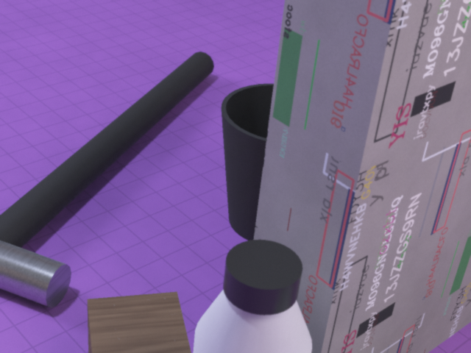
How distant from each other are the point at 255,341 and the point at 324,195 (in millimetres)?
67

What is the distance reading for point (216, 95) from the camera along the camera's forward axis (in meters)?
0.70

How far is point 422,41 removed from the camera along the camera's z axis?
0.924 ft

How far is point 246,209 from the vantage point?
0.51m

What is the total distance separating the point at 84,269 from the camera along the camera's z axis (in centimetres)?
48.3

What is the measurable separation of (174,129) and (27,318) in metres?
0.24

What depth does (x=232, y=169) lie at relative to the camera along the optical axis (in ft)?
1.63

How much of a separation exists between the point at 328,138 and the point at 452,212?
105 mm

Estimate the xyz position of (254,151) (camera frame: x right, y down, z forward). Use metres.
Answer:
(0.012, -0.016, 0.472)

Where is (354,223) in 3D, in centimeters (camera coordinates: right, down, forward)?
(4.9, 1.9, 31.3)

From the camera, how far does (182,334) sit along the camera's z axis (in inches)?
14.87

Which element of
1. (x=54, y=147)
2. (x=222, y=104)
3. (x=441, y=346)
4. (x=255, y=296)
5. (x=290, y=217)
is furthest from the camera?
(x=54, y=147)

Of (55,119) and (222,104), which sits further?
(55,119)

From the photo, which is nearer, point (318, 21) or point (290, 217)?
point (318, 21)

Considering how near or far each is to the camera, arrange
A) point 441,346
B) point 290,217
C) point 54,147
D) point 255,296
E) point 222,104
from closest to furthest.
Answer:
point 255,296 → point 290,217 → point 441,346 → point 222,104 → point 54,147

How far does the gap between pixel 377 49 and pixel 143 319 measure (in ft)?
0.62

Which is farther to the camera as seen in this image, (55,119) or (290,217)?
(55,119)

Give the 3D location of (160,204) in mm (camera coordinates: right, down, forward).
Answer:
(-54, 20, 549)

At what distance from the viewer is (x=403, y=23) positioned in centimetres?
26.8

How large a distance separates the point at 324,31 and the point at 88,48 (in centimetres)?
51.2

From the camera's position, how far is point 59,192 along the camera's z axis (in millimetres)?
514

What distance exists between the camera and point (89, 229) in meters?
0.52

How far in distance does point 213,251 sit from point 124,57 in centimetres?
30.8
